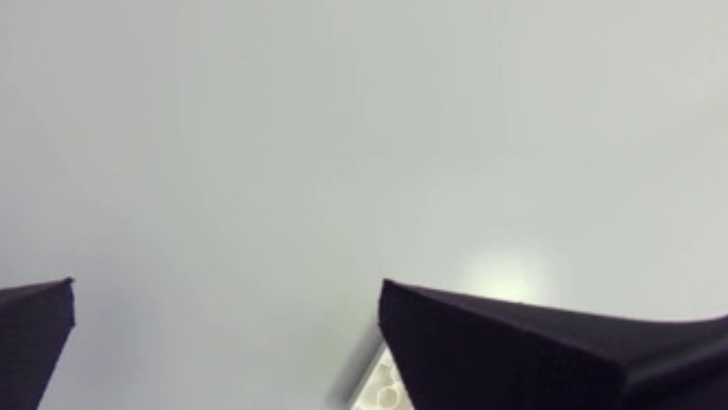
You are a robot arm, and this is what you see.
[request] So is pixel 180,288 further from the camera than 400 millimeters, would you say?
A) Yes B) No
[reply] B
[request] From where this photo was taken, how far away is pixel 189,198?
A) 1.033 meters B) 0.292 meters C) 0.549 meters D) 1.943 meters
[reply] B
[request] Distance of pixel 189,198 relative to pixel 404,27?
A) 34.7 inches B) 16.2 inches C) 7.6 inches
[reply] C
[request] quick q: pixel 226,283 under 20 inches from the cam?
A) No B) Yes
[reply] B
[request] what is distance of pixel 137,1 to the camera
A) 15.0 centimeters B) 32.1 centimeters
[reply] B
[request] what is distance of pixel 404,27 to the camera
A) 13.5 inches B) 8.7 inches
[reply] A
